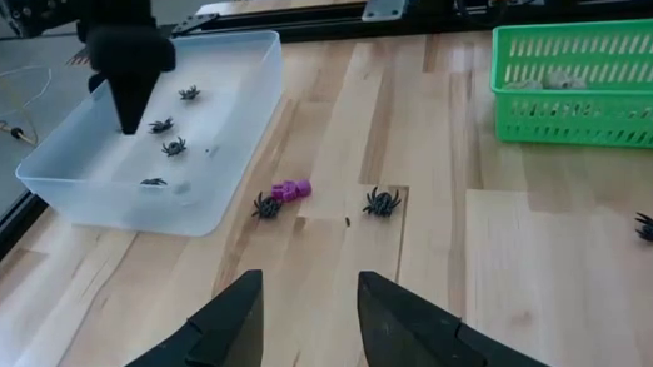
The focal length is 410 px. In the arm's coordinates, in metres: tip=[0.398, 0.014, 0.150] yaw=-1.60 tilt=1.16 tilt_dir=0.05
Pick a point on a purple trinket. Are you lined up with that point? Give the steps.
Purple trinket: at (290, 188)
Spot straight below the gripper: below the image
Offset right in the image ~ -0.023 m
Offset up in the image ~ 0.205 m
Image right, in the arm's axes = (cos(yaw), sin(yaw)) = (cos(-1.60), sin(-1.60)) = (-0.029, -1.000)
Image up, in the arm's axes = (-sin(yaw), cos(yaw)) = (1.000, -0.029)
Move = offset right * image right + offset up * image up = -0.023 * (-0.029, -1.000) + 0.205 * (1.000, -0.029) = (0.206, 0.017) m
Target = tip + move = (0.398, 0.014) + (0.206, 0.017) = (0.604, 0.031) m
Length of the move = sqrt(0.206**2 + 0.017**2) = 0.207 m
Lined up (within 0.02 m)? 0.207 >= 0.02, so no
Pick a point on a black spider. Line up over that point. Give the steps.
Black spider: at (268, 207)
Spot straight below the gripper: below the image
Offset right in the image ~ -0.044 m
Offset up in the image ~ 0.193 m
Image right, in the arm's axes = (cos(yaw), sin(yaw)) = (cos(-1.60), sin(-1.60)) = (-0.029, -1.000)
Image up, in the arm's axes = (-sin(yaw), cos(yaw)) = (1.000, -0.029)
Move = offset right * image right + offset up * image up = -0.044 * (-0.029, -1.000) + 0.193 * (1.000, -0.029) = (0.194, 0.038) m
Target = tip + move = (0.398, 0.014) + (0.194, 0.038) = (0.592, 0.052) m
Length of the move = sqrt(0.194**2 + 0.038**2) = 0.198 m
Lined up to begin with (within 0.02 m)? 0.198 >= 0.02, so no
